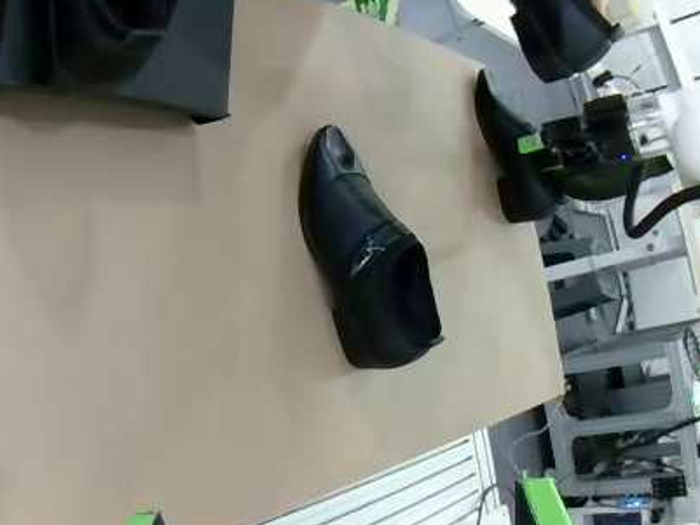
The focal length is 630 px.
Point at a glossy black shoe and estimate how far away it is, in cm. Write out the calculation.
Location: (372, 264)
Opposite edges: (323, 127), (405, 363)
Size in pixels = √((405 − 323)² + (363 − 127)²) = 250 px
True size ≈ 26.9 cm
Distance = focal length × true size / size in pixels = 630 × 26.9 / 250 = 67.8 cm
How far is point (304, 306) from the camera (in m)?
0.65
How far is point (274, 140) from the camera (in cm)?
65.3
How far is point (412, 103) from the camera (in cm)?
85.3
